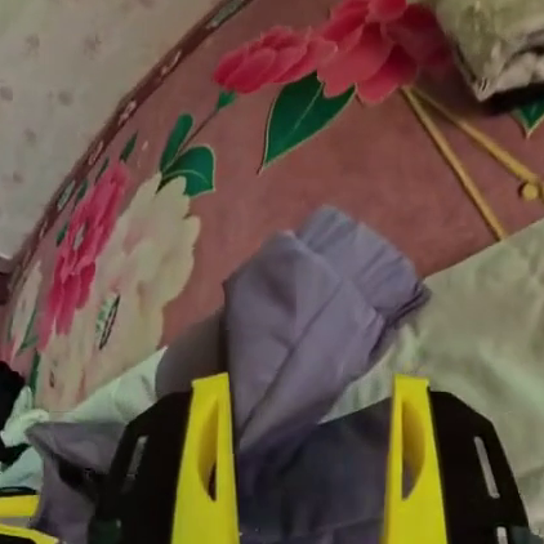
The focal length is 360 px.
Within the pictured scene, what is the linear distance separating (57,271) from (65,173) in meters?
0.783

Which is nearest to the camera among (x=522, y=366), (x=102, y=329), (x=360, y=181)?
(x=522, y=366)

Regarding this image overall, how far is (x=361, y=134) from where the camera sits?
1.294 feet

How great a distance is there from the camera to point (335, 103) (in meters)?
0.453

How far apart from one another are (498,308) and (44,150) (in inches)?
73.94

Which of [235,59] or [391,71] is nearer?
[391,71]

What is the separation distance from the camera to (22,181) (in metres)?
1.607

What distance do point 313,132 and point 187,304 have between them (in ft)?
0.874

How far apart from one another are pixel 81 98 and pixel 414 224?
5.213ft

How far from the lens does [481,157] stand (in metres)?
0.284

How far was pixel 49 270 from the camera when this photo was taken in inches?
47.69

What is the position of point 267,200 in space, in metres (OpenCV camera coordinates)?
(-0.006, -0.087, 0.446)

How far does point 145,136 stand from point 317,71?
2.008ft

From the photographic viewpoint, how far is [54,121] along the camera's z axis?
56.51 inches

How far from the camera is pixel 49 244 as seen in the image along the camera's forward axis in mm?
1398

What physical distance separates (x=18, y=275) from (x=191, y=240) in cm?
179.7

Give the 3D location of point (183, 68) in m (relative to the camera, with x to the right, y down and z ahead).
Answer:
(-0.268, -0.627, 1.049)

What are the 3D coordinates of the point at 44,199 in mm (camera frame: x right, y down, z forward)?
(-1154, -438, 1719)

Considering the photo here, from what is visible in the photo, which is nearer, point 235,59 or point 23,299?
point 235,59

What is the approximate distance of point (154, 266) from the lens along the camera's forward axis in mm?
577

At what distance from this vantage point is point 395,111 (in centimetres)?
38.0

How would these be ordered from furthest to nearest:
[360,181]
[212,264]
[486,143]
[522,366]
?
[212,264], [360,181], [486,143], [522,366]

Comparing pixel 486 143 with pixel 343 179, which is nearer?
pixel 486 143
